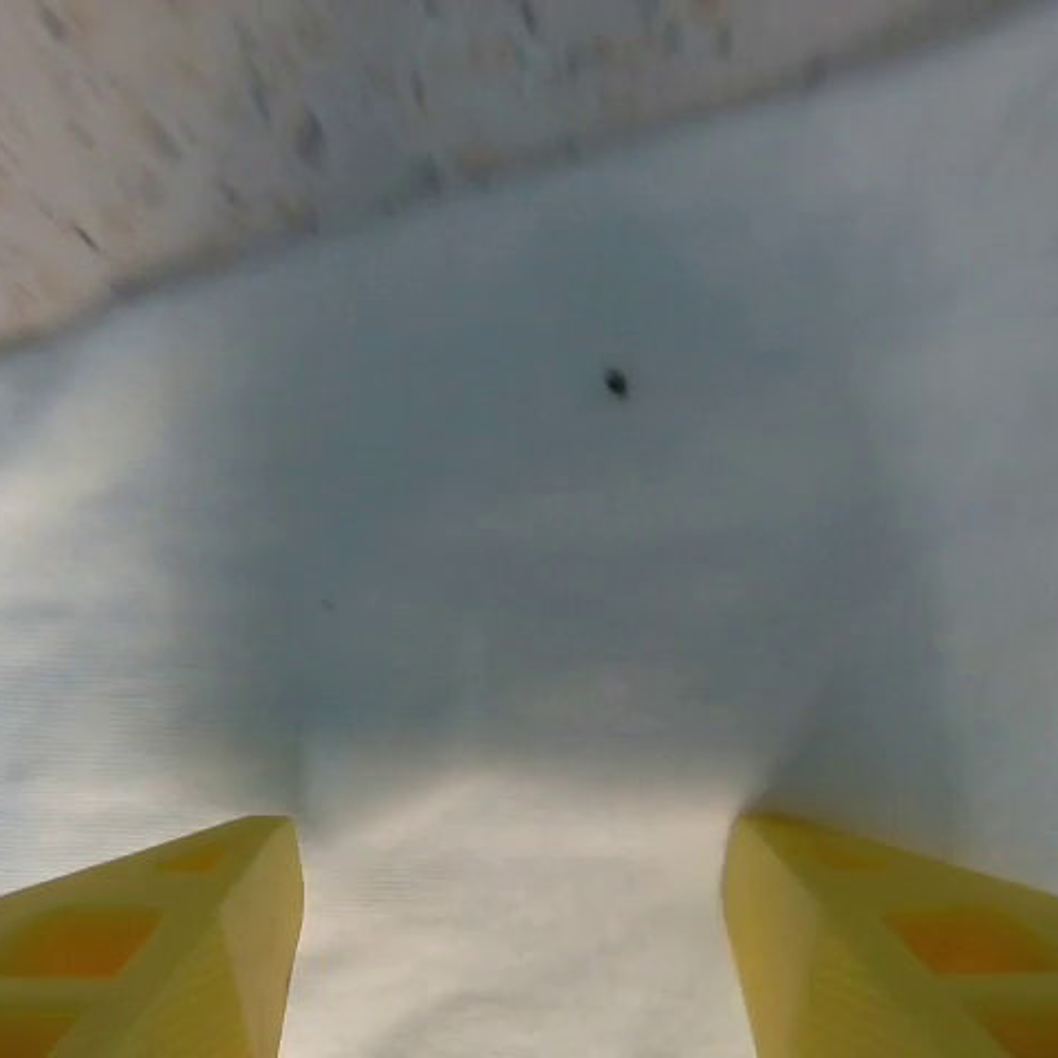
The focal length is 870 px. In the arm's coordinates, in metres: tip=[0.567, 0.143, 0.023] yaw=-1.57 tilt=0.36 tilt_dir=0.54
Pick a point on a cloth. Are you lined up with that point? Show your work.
Cloth: at (318, 541)
Spot straight below the gripper: (523, 833)
Error right in the image ~ -0.023 m
Error up in the image ~ 0.034 m
Image right, in the arm's axes = (cos(yaw), sin(yaw)) = (cos(-1.57), sin(-1.57)) = (0.001, -1.000)
Image up, in the arm's axes = (-sin(yaw), cos(yaw)) = (1.000, 0.001)
Move = error right * image right + error up * image up = -0.023 * (0.001, -1.000) + 0.034 * (1.000, 0.001) = (0.034, 0.023) m
Target = tip + move = (0.567, 0.143) + (0.034, 0.023) = (0.601, 0.166) m
Distance to move = sqrt(0.034**2 + 0.023**2) = 0.041 m
Lined up (within 0.02 m)? 0.041 >= 0.02, so no
